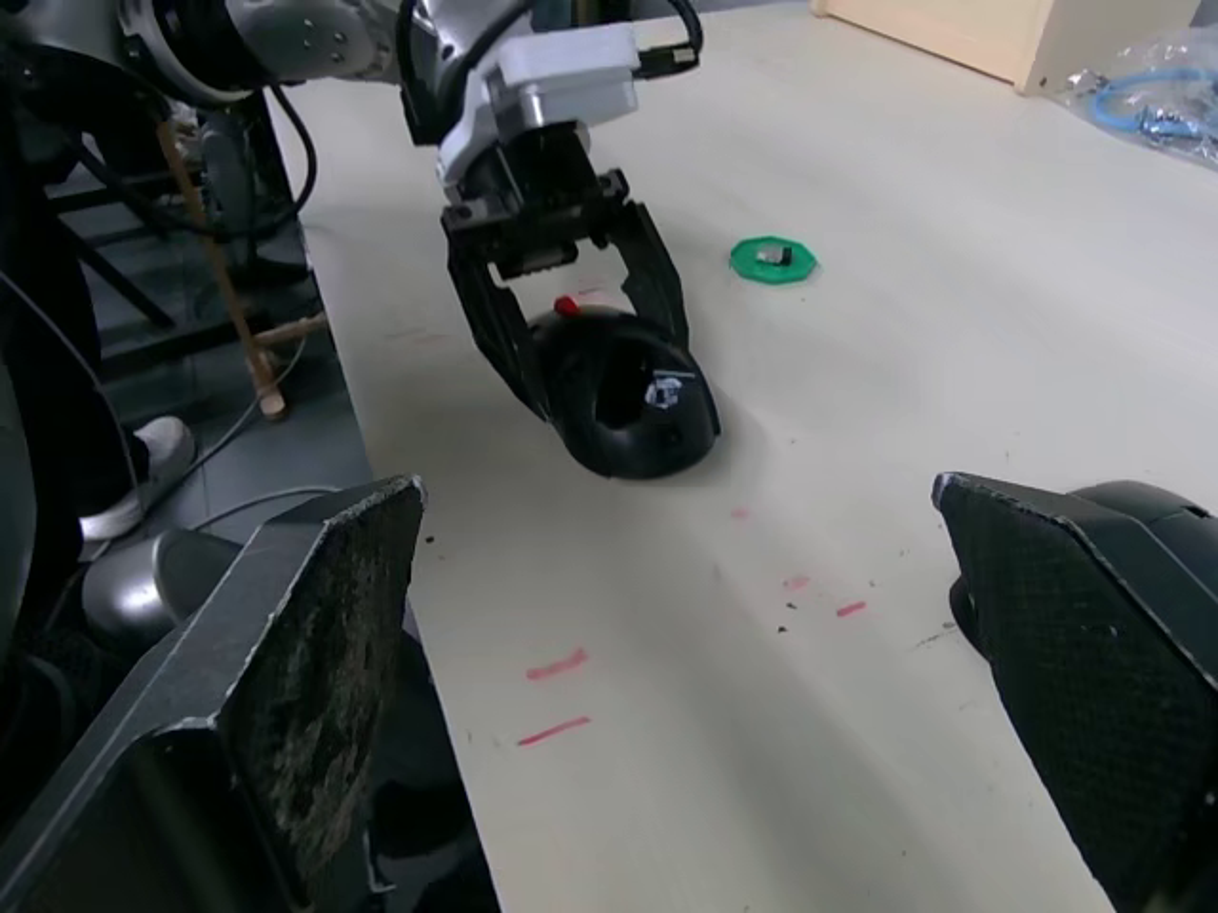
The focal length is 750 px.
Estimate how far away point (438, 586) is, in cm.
26.4
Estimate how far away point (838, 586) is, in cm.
25.3
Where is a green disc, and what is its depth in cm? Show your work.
Pixel: (771, 261)
Edges: (730, 252), (813, 268)
Apparent span = sqrt((813 - 730)^2 + (268 - 252)^2) = 85 px
True span: about 4.5 cm
Distance from the camera = focal length * true span / apparent span = 750 * 4.5 / 85 = 39.7 cm
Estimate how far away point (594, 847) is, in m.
0.198
